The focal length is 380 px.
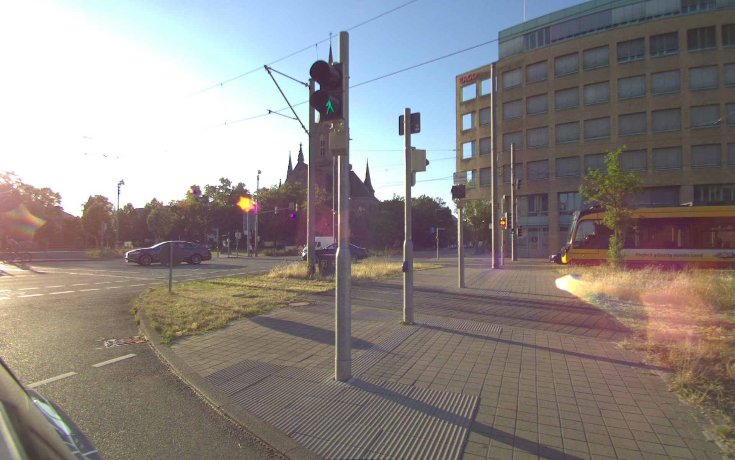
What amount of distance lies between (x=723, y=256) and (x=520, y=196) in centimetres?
2514

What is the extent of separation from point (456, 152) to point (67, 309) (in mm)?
45528

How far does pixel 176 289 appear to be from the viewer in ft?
33.9

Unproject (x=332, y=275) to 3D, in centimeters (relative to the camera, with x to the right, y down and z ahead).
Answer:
(-104, 161, 1338)

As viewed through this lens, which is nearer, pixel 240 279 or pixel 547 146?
pixel 240 279

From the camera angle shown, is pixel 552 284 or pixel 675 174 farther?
pixel 675 174

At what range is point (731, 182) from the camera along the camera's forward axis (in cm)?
3405

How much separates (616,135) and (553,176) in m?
6.44

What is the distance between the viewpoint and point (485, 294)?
9593 mm

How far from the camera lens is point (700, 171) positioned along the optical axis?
3432cm

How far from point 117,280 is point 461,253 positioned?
39475 millimetres

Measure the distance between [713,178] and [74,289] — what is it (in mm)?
46067

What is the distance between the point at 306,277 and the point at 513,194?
100ft

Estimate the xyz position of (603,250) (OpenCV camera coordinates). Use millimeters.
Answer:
(12813, 1140, 20264)

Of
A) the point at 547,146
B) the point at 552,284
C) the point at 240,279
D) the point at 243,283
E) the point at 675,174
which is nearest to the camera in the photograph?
the point at 552,284

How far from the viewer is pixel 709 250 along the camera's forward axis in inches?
728

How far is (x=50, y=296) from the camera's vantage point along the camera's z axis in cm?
974

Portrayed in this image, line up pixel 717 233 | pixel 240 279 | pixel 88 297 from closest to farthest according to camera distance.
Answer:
pixel 88 297 → pixel 240 279 → pixel 717 233

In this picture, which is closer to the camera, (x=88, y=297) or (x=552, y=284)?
(x=88, y=297)

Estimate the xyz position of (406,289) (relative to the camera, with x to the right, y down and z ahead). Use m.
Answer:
(1.25, 1.66, 10.69)

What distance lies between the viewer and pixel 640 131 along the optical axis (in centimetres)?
3647

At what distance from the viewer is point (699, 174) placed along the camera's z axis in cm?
3428

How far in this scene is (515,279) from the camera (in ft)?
42.7
